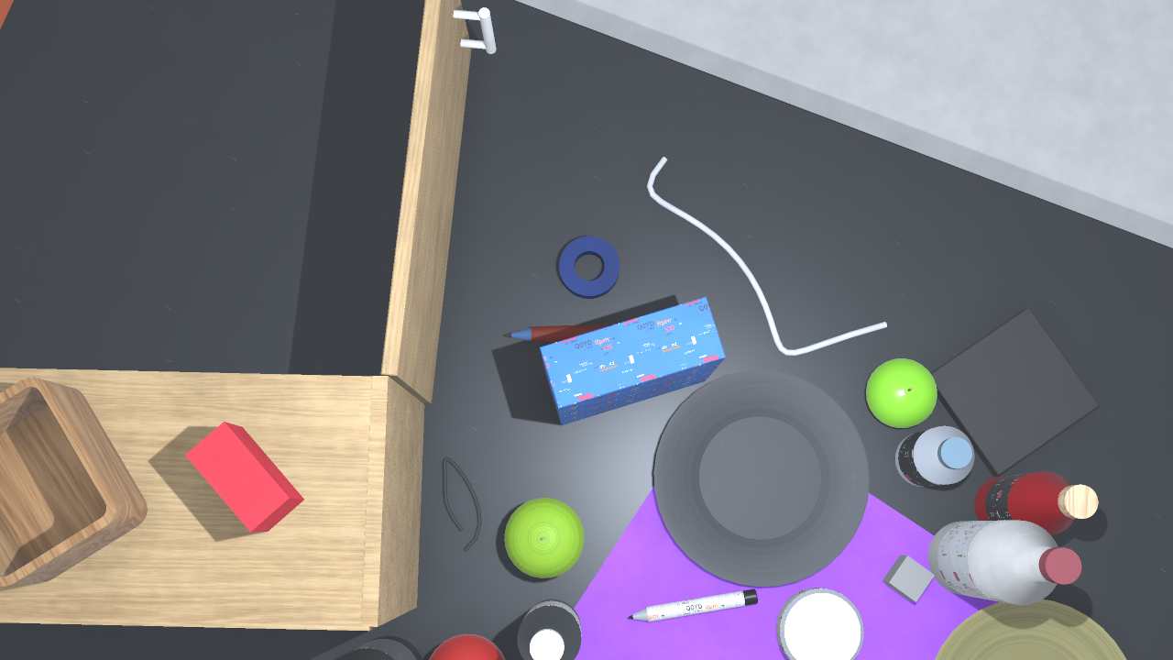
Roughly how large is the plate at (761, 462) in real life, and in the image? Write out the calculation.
True span ≈ 22.2 cm
Opposite edges: (761, 370), (761, 586)
Span in the image = 586 - 370 = 216 px
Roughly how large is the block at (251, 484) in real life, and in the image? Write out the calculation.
True span ≈ 9.0 cm
Opposite edges: (208, 434), (281, 519)
Span in the image = √((281 - 208)² + (519 - 434)²) = 112 px
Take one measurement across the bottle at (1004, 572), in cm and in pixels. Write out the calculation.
True span ≈ 7.2 cm
Opposite edges: (1004, 521), (1004, 601)
Span in the image = 601 - 521 = 80 px
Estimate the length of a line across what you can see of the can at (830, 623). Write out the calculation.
True span ≈ 8.7 cm
Opposite edges: (776, 623), (862, 623)
Span in the image = 862 - 776 = 86 px
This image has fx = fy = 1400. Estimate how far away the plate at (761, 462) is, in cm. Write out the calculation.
Distance from the camera = focal length · true span / span in the image = 1400 · 22.2 / 216 = 143.9 cm
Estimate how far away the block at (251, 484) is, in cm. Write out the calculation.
Distance from the camera = focal length · true span / span in the image = 1400 · 9.0 / 112 = 112.5 cm
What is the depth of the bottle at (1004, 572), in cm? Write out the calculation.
Distance from the camera = focal length · true span / span in the image = 1400 · 7.2 / 80 = 126.0 cm
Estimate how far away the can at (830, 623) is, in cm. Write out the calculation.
Distance from the camera = focal length · true span / span in the image = 1400 · 8.7 / 86 = 141.6 cm
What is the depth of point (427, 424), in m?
1.47
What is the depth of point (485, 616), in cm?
144.2
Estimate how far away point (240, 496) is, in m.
1.12
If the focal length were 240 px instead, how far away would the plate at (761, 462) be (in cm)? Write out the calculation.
Distance from the camera = focal length · true span / span in the image = 240 · 22.2 / 216 = 24.7 cm
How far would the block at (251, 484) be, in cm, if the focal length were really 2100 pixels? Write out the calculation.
Distance from the camera = focal length · true span / span in the image = 2100 · 9.0 / 112 = 168.8 cm
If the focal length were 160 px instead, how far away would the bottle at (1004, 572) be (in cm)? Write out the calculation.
Distance from the camera = focal length · true span / span in the image = 160 · 7.2 / 80 = 14.4 cm
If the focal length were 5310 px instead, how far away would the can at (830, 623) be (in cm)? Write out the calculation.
Distance from the camera = focal length · true span / span in the image = 5310 · 8.7 / 86 = 537.2 cm
